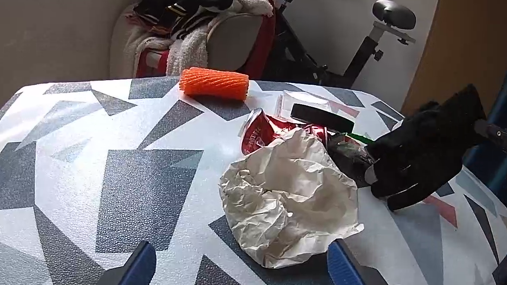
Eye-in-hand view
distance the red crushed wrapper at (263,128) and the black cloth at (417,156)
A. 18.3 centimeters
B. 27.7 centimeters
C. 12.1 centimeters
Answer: A. 18.3 centimeters
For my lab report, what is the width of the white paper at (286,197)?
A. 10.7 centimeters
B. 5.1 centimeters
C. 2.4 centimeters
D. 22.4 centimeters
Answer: A. 10.7 centimeters
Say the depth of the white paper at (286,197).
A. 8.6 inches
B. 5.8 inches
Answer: A. 8.6 inches
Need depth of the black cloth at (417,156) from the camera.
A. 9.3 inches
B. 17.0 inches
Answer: A. 9.3 inches
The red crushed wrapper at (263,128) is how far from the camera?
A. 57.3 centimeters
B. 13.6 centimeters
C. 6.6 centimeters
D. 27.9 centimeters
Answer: D. 27.9 centimeters
